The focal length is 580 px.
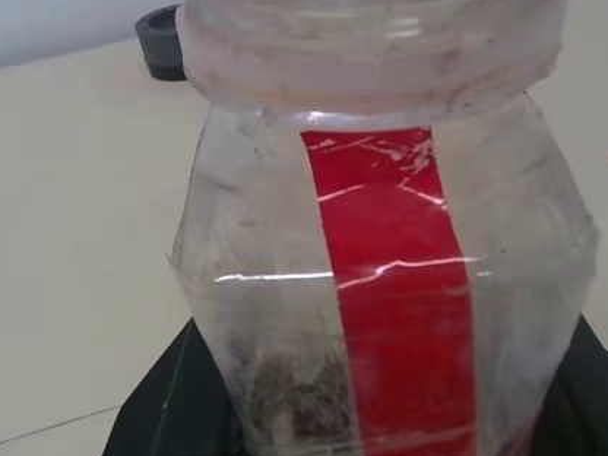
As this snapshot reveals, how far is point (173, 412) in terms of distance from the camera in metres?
0.063

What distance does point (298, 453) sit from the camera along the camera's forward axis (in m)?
0.063

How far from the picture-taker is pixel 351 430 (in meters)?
0.060

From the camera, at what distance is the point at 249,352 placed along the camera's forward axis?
62 millimetres

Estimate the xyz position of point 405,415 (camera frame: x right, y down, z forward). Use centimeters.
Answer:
(1.1, 1.9, 5.9)

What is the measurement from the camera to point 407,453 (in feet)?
0.199

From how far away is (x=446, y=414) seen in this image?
60 mm

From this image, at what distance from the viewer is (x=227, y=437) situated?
0.200 ft

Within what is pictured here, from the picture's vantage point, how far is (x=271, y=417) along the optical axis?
0.205ft

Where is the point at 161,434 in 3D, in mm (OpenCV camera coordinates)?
(-15, 22, 60)

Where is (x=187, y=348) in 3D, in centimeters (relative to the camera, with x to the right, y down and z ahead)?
(-1.4, 1.5, 7.1)

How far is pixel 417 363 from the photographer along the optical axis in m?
0.058
